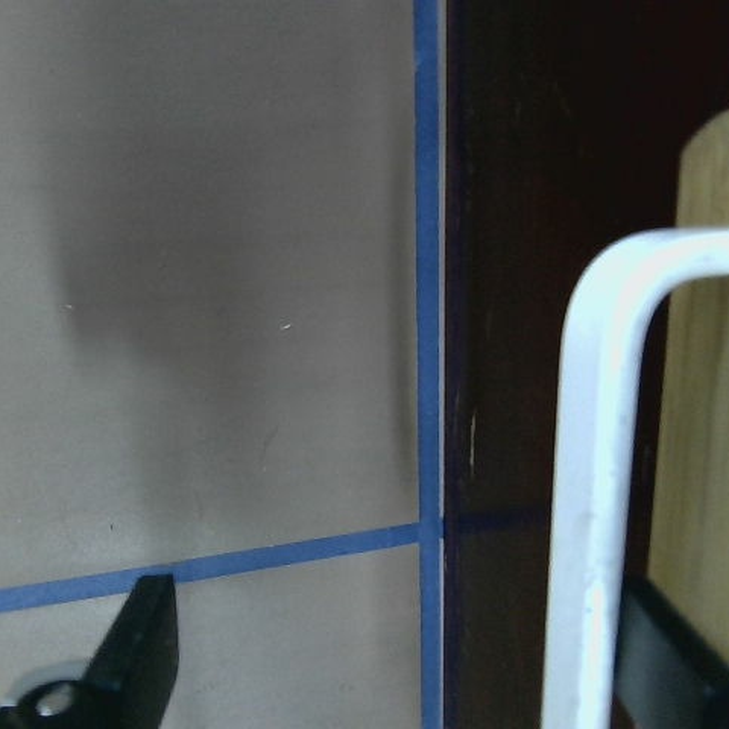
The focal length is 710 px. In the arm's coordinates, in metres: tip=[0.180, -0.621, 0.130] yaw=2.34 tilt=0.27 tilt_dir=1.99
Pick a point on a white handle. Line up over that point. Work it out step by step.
White handle: at (590, 501)
Where the gripper would land: (278, 366)
Offset right in the picture ≈ 0.031 m
Offset up in the picture ≈ 0.020 m, after correcting for the viewing angle (in raw pixels, the point is below the landing spot)
Picture right, in the arm's axes = (cos(yaw), sin(yaw)) = (cos(2.34), sin(2.34)) = (-0.696, 0.718)
Picture up, in the arm's axes = (-sin(yaw), cos(yaw)) = (-0.718, -0.696)
Move = offset right · picture right + offset up · picture up = 0.031 · (-0.696, 0.718) + 0.020 · (-0.718, -0.696) = (-0.036, 0.008) m
Goal = tip + move = (0.180, -0.621) + (-0.036, 0.008) = (0.144, -0.613) m
Length of the move = √((-0.036)² + 0.008²) = 0.037 m
Lined up to begin with (within 0.02 m)? 0.037 ≥ 0.02, so no
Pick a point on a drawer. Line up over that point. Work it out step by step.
Drawer: at (512, 227)
Where the gripper would land: (278, 366)
Offset right in the picture ≈ 0.078 m
Offset up in the picture ≈ 0.056 m
Picture right, in the arm's axes = (cos(yaw), sin(yaw)) = (cos(2.34), sin(2.34)) = (-0.696, 0.718)
Picture up, in the arm's axes = (-sin(yaw), cos(yaw)) = (-0.718, -0.696)
Move = offset right · picture right + offset up · picture up = 0.078 · (-0.696, 0.718) + 0.056 · (-0.718, -0.696) = (-0.094, 0.017) m
Goal = tip + move = (0.180, -0.621) + (-0.094, 0.017) = (0.086, -0.604) m
Length of the move = √((-0.094)² + 0.017²) = 0.096 m
Lined up to begin with (within 0.02 m)? 0.096 ≥ 0.02, so no
